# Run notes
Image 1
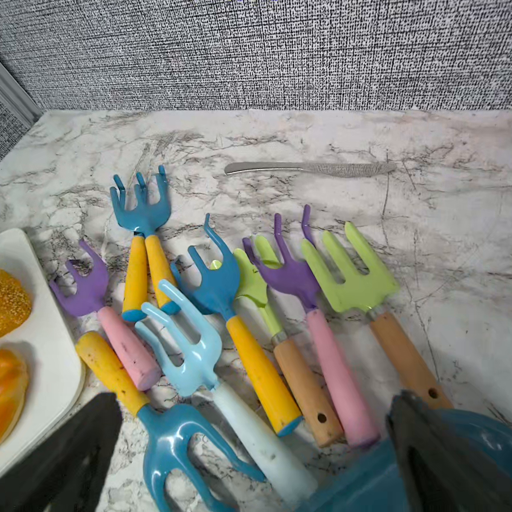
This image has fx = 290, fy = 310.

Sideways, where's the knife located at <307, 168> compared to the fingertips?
Right by 6.9 cm
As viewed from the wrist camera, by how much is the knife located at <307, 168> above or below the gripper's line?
Up by 0.5 cm
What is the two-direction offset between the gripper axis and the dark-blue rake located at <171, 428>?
Left by 7.5 cm / down by 16.0 cm
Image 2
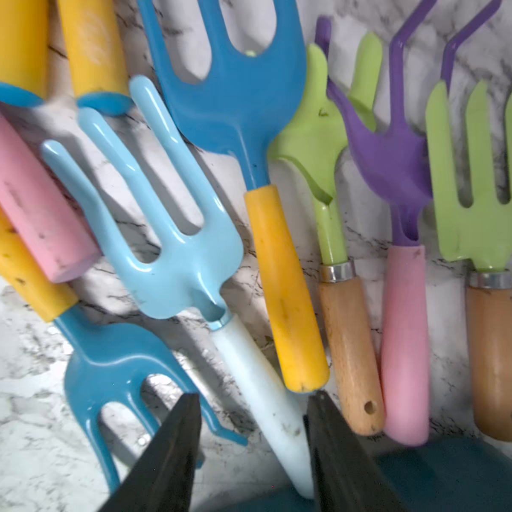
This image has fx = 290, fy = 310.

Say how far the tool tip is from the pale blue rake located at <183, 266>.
8.1 cm
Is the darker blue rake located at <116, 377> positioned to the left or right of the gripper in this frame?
Left
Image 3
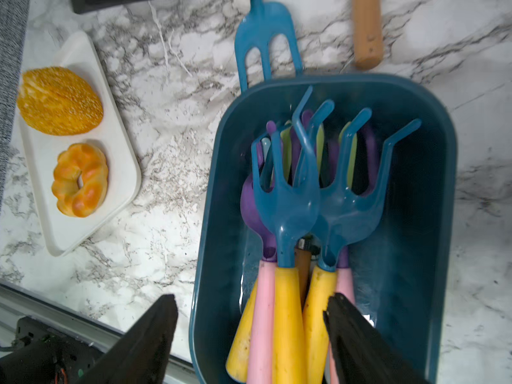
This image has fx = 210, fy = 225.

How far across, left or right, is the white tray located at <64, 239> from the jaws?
Left by 31.1 cm
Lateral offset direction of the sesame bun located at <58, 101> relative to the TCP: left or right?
Left
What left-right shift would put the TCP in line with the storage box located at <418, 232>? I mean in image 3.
Right by 11.7 cm
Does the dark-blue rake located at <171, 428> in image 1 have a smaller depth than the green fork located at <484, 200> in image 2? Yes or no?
No
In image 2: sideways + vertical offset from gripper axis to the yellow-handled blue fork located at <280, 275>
Right by 1.2 cm / up by 1.1 cm
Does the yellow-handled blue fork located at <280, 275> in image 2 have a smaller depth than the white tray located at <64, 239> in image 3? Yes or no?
Yes
